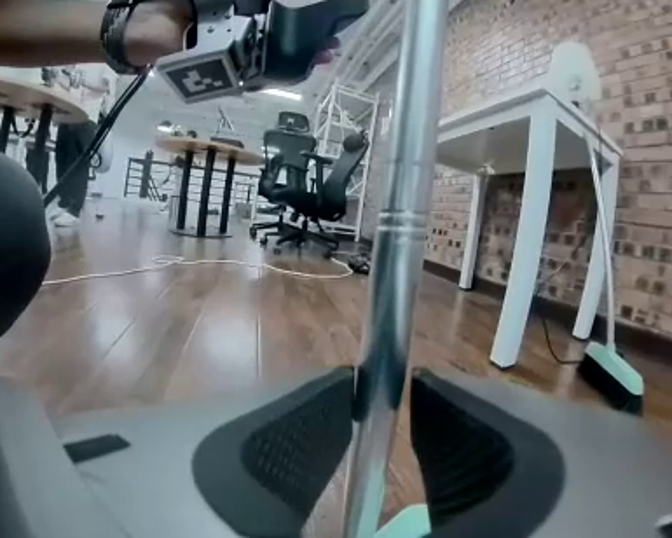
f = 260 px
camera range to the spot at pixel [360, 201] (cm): 311.3
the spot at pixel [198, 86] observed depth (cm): 18.6
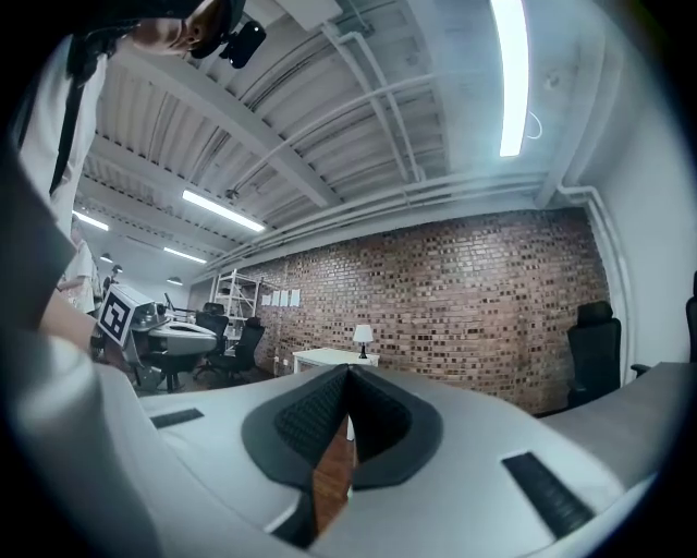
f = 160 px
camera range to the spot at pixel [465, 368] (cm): 129.1
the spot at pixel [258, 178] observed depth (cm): 182.1
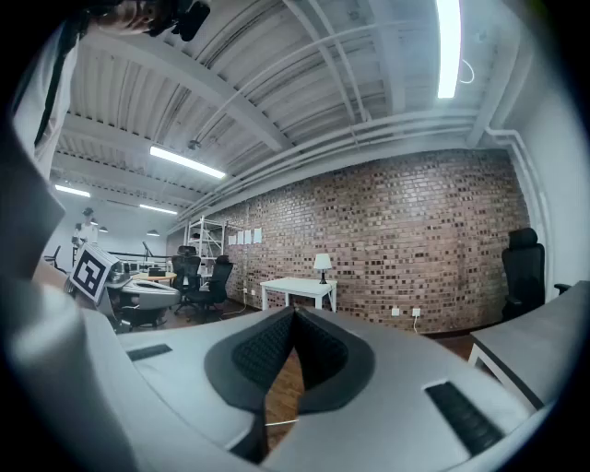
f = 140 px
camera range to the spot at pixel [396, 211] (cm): 140.8
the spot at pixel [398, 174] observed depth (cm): 141.3
